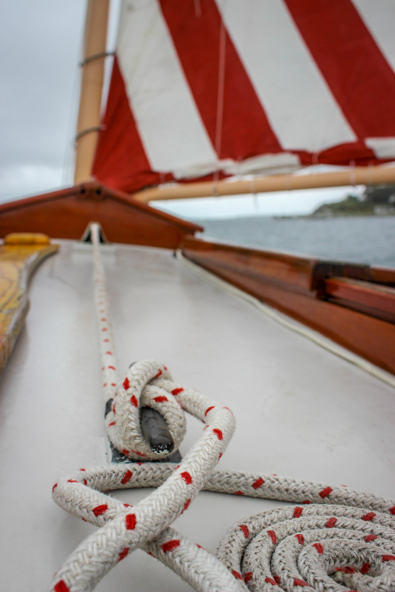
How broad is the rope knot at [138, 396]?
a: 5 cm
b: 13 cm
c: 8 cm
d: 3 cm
a
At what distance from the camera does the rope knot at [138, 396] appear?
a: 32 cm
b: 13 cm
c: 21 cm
a
